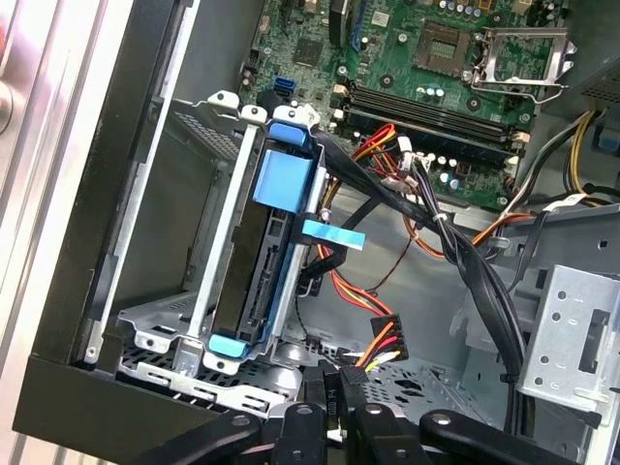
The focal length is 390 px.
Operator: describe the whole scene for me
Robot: An open computer case seen from above, with a green motherboard at the top and a metal drive cage with blue parts on the left. Bundles of black and multicolored cables run through the middle and right. A black gripper reaches in from the bottom edge.
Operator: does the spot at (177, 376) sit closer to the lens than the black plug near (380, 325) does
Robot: yes
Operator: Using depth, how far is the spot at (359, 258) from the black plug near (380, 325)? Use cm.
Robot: 13.6 cm
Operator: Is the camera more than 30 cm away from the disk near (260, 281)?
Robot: no
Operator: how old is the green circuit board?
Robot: Can't tell its age from a photo.
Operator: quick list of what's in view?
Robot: Open PC case, green motherboard, drive cage, cables, black gripper
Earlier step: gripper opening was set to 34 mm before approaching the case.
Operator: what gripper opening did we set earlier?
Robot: 34 mm
